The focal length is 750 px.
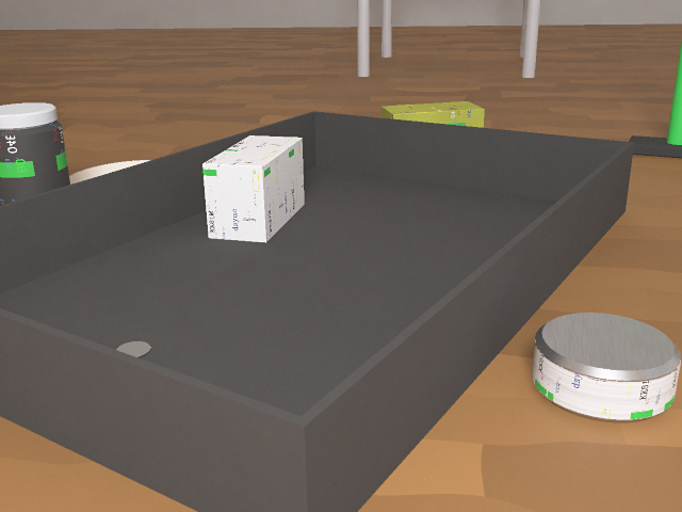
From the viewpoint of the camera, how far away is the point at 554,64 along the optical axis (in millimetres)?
1920

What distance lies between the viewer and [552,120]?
1277 millimetres

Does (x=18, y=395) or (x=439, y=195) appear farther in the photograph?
(x=439, y=195)

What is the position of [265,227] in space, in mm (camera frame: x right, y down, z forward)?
(-73, -27, 730)

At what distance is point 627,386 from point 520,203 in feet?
1.403

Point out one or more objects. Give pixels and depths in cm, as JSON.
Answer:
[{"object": "can", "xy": [605, 367], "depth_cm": 44.2}, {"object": "jar", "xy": [23, 150], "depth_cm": 74.0}, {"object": "box", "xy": [254, 188], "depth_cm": 71.7}, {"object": "coin", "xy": [135, 349], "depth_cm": 53.1}]

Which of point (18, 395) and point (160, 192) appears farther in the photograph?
point (160, 192)

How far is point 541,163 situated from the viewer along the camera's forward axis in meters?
0.844

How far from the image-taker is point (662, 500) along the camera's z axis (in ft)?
1.268

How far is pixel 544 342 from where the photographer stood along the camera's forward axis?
47.2 cm

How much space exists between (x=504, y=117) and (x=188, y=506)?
105.1 cm

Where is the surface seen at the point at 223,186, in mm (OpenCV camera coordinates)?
(-114, -67, 725)

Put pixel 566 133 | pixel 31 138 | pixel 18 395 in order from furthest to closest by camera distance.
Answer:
pixel 566 133 → pixel 31 138 → pixel 18 395

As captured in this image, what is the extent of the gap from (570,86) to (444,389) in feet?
4.220

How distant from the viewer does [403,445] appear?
1.359 ft

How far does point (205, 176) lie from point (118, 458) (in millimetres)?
372

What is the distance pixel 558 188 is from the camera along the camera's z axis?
842mm

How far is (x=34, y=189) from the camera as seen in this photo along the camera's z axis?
756 mm
